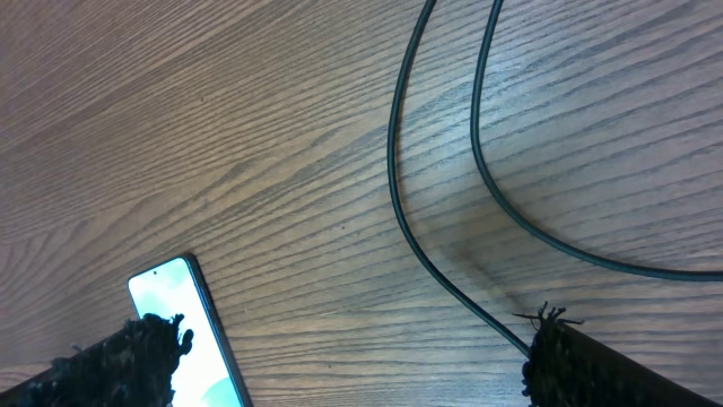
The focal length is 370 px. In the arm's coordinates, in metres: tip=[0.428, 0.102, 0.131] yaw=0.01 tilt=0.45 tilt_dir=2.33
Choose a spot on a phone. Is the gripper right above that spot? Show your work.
Phone: pixel (170, 289)
Where the gripper would land: (430, 237)
Offset right in the picture ~ -0.204 m
Offset up in the picture ~ -0.057 m
Picture right, in the arm's axes = (cos(yaw), sin(yaw)) = (cos(0.01), sin(0.01)) = (1.000, 0.010)
Picture up, in the arm's axes = (-sin(yaw), cos(yaw)) = (-0.010, 1.000)
Move = offset right * picture right + offset up * picture up = -0.204 * (1.000, 0.010) + (-0.057) * (-0.010, 1.000) = (-0.203, -0.059) m
Target = tip + move = (0.428, 0.102) + (-0.203, -0.059) = (0.225, 0.043) m
Length of the move = sqrt((-0.203)**2 + (-0.059)**2) = 0.211 m
Lined up (within 0.02 m)? 0.211 >= 0.02, so no
